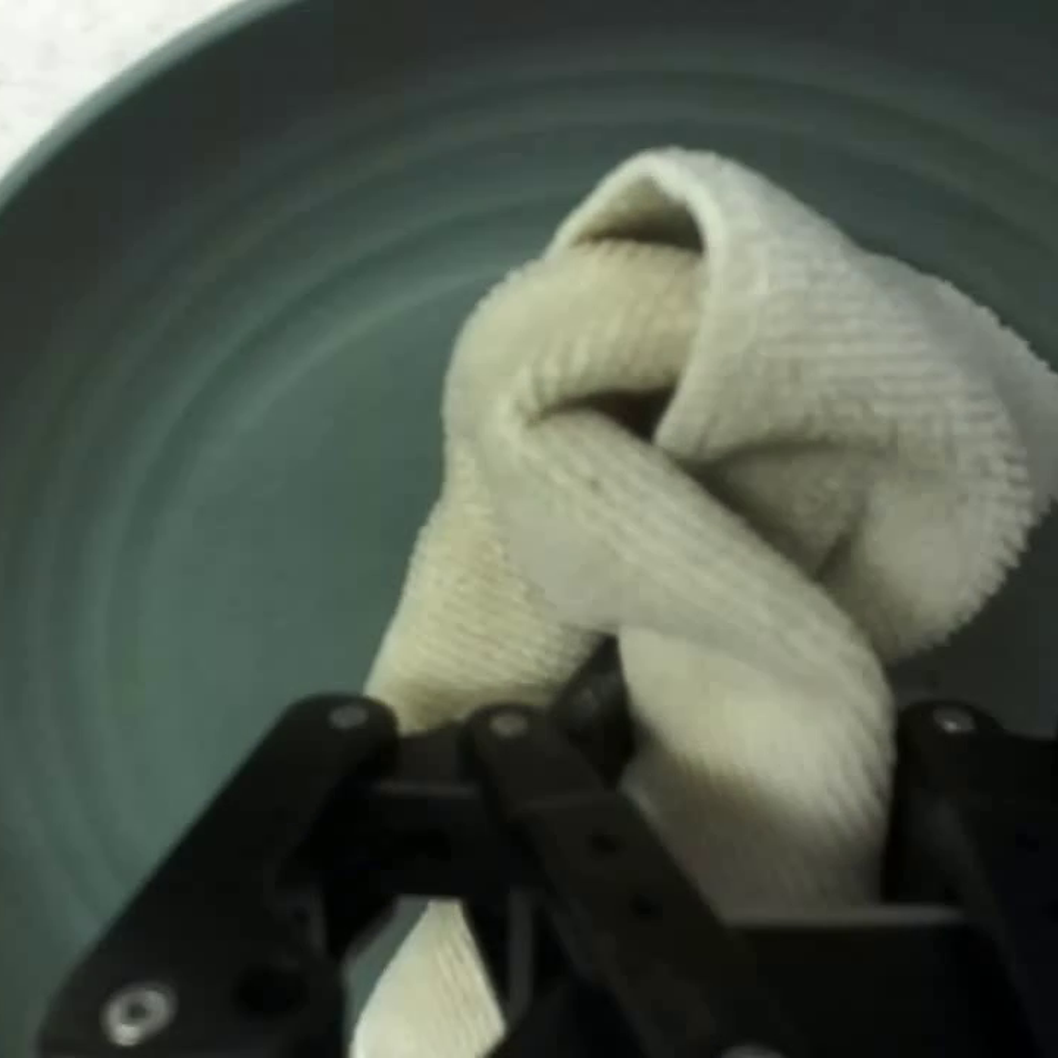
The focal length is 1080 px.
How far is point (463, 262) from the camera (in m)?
0.16
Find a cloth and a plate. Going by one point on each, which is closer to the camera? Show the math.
Cloth: at (764, 438), depth ≈ 12.5 cm
Plate: at (138, 479), depth ≈ 17.9 cm
Comparison: 12.5 < 17.9
Answer: cloth
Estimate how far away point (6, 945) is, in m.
0.18
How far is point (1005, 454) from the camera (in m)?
0.13
